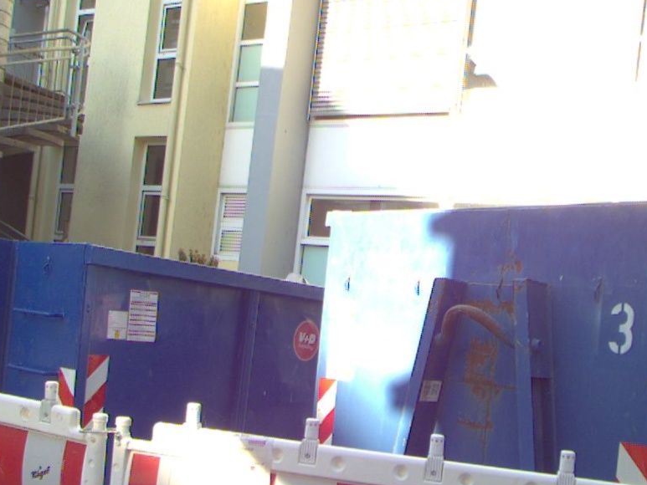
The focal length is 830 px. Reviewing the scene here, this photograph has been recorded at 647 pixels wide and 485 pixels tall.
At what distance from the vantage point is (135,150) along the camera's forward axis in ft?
43.8

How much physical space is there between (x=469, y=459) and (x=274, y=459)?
236cm

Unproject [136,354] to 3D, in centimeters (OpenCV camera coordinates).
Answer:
(-109, 64, 487)

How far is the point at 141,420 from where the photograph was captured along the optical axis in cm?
491

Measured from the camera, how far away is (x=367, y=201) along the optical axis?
11993 mm

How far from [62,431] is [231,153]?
9.22 metres

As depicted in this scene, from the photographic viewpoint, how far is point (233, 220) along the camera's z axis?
1327cm

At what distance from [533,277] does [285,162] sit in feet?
28.7

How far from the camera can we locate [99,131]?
13.7m

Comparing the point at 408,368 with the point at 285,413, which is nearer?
the point at 408,368

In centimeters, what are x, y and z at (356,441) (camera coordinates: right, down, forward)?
(17, 101, 428)

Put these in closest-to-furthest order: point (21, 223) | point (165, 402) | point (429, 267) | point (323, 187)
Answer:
point (429, 267) < point (165, 402) < point (323, 187) < point (21, 223)

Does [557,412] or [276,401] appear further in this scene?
[276,401]

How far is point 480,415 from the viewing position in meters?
3.78

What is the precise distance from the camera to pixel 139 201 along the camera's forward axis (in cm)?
1334

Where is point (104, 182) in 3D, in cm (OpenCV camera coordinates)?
(-345, -87, 1349)

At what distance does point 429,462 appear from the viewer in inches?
154

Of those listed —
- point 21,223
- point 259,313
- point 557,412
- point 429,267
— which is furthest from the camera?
point 21,223

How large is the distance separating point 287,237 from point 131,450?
757 cm

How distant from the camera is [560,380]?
11.5ft

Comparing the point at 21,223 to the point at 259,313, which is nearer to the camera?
the point at 259,313

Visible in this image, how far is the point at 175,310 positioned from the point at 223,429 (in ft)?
2.97

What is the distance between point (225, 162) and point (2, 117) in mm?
3308
